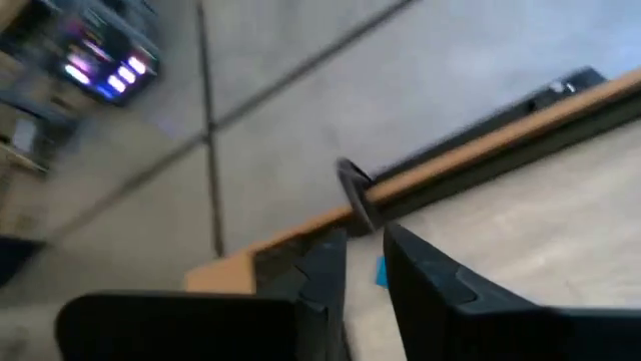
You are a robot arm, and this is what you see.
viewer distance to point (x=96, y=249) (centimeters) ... 198.3
